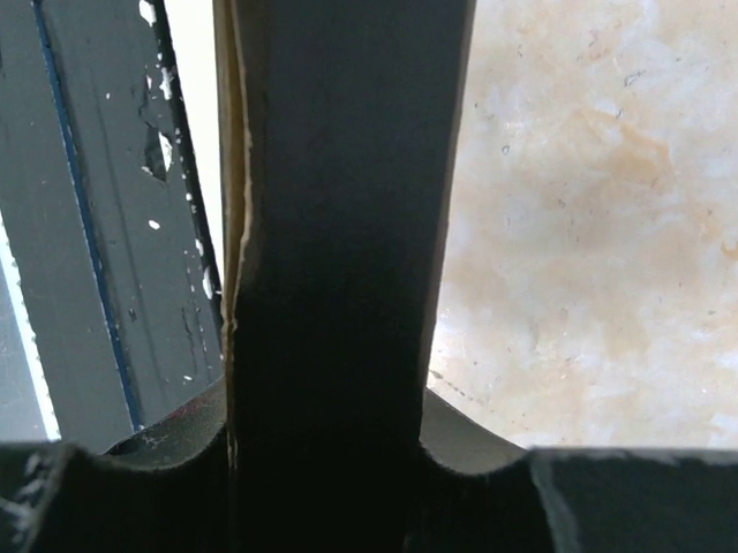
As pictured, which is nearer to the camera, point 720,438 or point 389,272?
point 389,272

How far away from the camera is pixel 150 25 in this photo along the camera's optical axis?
0.714ft

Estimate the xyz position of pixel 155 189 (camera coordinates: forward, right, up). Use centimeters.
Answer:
(23.2, -10.2, 4.2)

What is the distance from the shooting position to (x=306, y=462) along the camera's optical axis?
70 millimetres

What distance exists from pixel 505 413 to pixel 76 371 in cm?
22.0

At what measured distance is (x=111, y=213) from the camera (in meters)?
0.24

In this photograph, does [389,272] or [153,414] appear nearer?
[389,272]

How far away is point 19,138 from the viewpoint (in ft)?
0.79

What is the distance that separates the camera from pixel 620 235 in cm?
18.7

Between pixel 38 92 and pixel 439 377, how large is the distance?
0.23m

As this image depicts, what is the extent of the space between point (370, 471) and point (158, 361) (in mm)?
209

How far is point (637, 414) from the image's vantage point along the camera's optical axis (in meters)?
0.20

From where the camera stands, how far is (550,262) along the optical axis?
7.67 inches

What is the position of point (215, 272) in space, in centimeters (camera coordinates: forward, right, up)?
(23.2, -7.3, 0.2)

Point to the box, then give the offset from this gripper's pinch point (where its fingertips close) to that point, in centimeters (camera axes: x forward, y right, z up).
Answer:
(343, 230), offset (-8.9, 1.1, 2.7)

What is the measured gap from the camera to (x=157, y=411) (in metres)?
0.25

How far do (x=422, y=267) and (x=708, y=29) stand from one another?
6.65 inches

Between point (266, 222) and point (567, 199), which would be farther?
point (567, 199)
